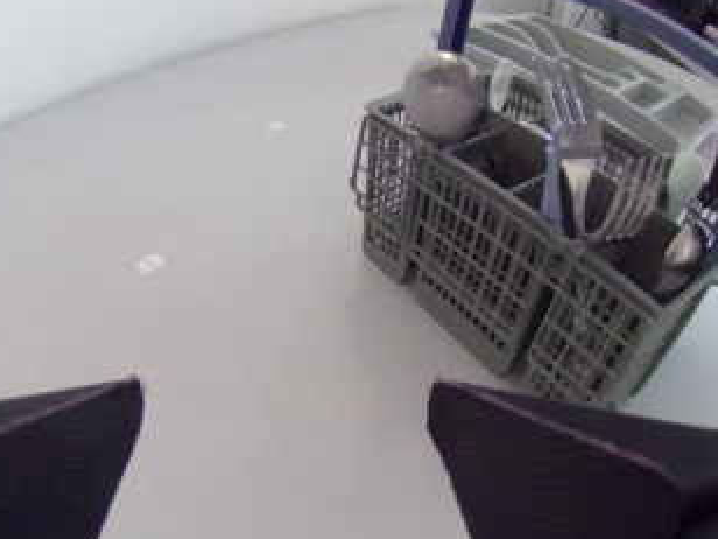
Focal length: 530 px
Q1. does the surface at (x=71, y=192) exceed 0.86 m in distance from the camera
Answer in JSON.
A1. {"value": false}

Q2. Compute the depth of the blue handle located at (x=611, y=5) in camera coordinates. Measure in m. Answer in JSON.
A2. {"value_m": 0.253}

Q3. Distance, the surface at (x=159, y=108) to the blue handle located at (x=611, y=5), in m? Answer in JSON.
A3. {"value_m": 0.502}

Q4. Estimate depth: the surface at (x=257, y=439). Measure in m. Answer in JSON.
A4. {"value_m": 0.278}

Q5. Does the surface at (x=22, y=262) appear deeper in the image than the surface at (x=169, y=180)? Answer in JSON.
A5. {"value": false}

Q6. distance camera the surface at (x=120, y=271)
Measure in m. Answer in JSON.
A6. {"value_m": 0.368}

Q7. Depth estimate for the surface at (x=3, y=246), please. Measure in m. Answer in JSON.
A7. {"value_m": 0.379}

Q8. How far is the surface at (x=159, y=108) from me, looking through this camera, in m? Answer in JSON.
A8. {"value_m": 0.574}

